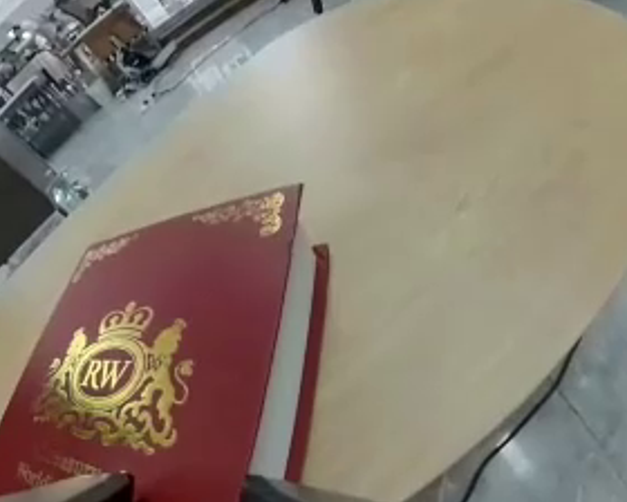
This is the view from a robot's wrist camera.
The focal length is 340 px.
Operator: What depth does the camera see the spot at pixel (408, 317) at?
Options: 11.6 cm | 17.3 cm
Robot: 17.3 cm
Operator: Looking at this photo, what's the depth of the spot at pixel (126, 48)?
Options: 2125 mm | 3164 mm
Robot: 3164 mm
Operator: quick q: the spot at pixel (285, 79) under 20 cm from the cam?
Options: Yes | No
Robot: No
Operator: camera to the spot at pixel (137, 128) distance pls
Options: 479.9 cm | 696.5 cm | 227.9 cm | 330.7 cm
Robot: 227.9 cm
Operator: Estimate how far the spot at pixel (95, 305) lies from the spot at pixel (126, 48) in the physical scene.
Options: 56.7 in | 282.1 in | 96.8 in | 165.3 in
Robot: 165.3 in
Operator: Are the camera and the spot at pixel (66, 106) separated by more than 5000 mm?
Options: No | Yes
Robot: No
